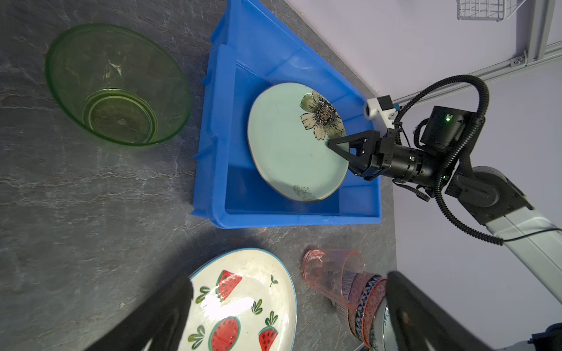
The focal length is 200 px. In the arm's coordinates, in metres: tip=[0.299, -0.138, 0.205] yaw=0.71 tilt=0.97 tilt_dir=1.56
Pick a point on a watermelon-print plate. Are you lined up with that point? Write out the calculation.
Watermelon-print plate: pixel (243, 310)
Spot straight below the gripper: (167, 246)
Error right in the image: about 0.093 m
Error up in the image: about -0.082 m
Image right, in the arm's axes = (cos(yaw), sin(yaw)) = (cos(0.71), sin(0.71)) = (0.758, 0.652)
Image up, in the arm's axes = (-sin(yaw), cos(yaw)) = (-0.652, 0.758)
Move = error right * image right + error up * image up = 0.093 * (0.758, 0.652) + (-0.082) * (-0.652, 0.758) = (0.124, -0.002) m
New position = tip + move = (0.299, -0.138) + (0.124, -0.002) = (0.423, -0.140) m
Length of the move = sqrt(0.124^2 + (-0.002)^2) = 0.124 m
Lined up (within 0.02 m)? 0.124 >= 0.02, so no
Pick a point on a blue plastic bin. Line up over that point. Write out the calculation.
Blue plastic bin: pixel (258, 56)
Spot straight below the gripper: (167, 246)
Error right in the image: about 0.088 m
Error up in the image: about 0.261 m
Image right, in the arm's axes = (cos(yaw), sin(yaw)) = (cos(0.71), sin(0.71)) = (0.758, 0.652)
Image up, in the arm's axes = (-sin(yaw), cos(yaw)) = (-0.652, 0.758)
Move = error right * image right + error up * image up = 0.088 * (0.758, 0.652) + 0.261 * (-0.652, 0.758) = (-0.103, 0.255) m
New position = tip + move = (0.299, -0.138) + (-0.103, 0.255) = (0.196, 0.117) m
Length of the move = sqrt((-0.103)^2 + 0.255^2) = 0.275 m
Lined up before the move (within 0.02 m)? 0.275 >= 0.02, so no
